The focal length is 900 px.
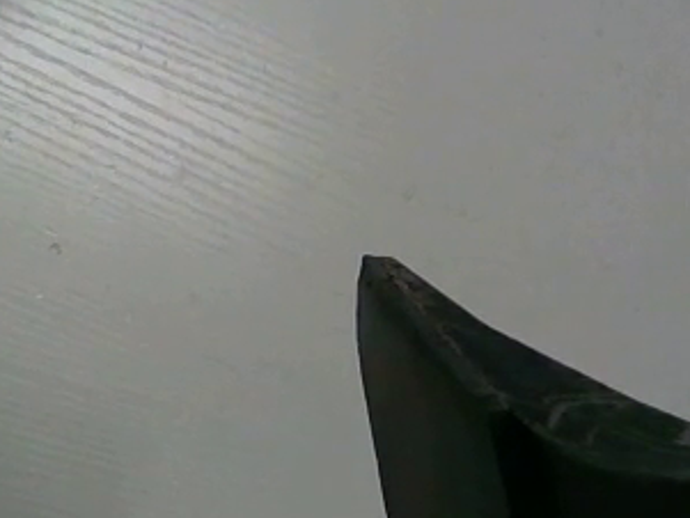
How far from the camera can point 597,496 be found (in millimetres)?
67

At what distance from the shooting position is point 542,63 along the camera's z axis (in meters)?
0.40

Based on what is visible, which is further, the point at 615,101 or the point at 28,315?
the point at 615,101

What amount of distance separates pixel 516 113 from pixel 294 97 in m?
0.10

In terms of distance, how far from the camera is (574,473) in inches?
2.77

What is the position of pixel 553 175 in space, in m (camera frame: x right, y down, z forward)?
(0.087, -0.037, 0.402)

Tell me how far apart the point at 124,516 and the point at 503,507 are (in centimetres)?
25.7

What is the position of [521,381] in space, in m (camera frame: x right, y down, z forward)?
(0.017, 0.012, 0.096)

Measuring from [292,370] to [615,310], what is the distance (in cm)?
15.6

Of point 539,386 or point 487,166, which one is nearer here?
point 539,386

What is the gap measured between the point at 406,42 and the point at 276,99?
0.06 metres

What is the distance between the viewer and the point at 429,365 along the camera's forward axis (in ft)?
0.35

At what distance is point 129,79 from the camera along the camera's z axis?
1.023ft

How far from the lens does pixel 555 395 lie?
9.3 cm

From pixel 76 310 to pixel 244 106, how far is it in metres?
0.10

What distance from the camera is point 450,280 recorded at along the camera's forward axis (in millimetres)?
378

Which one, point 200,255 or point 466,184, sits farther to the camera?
point 466,184

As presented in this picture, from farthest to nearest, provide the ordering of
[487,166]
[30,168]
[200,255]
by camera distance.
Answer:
[487,166] → [200,255] → [30,168]

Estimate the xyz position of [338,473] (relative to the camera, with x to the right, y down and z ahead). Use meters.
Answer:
(-0.004, 0.081, 0.356)

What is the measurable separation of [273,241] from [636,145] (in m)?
0.18

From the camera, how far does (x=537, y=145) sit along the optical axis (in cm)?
39.8

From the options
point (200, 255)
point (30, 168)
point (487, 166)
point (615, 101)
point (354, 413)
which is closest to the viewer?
point (30, 168)

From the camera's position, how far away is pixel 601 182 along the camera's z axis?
414 millimetres
